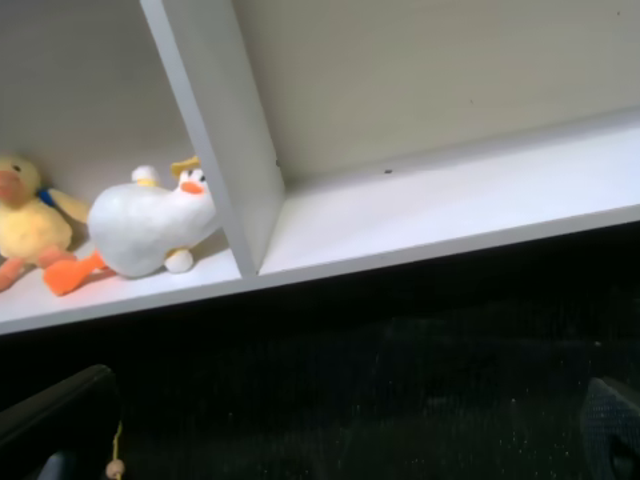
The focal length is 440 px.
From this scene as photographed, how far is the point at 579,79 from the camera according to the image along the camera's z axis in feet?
1.482

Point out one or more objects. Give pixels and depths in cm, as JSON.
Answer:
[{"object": "divider wall", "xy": [216, 134], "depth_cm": 29.0}]

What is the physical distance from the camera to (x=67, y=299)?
360mm

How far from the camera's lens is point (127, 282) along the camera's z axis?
1.188ft

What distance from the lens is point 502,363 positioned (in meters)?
0.308

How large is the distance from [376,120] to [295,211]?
0.472 feet

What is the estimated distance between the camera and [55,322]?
13.84 inches

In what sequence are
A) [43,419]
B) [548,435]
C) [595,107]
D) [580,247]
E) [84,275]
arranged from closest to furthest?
[43,419] → [548,435] → [84,275] → [580,247] → [595,107]

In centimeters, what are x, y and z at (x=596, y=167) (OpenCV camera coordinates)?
(22.7, -6.0, 35.2)

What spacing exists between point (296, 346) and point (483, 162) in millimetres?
248

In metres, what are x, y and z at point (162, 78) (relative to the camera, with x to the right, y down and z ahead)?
(-0.152, -0.157, 0.424)

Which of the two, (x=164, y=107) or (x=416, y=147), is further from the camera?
(x=416, y=147)

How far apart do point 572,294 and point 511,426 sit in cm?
14.1

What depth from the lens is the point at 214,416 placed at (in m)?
0.333

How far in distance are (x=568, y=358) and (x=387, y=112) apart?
11.60 inches

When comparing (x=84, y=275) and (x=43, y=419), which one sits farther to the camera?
(x=84, y=275)

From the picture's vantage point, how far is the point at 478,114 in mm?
469

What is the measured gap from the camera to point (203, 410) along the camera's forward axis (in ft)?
1.119
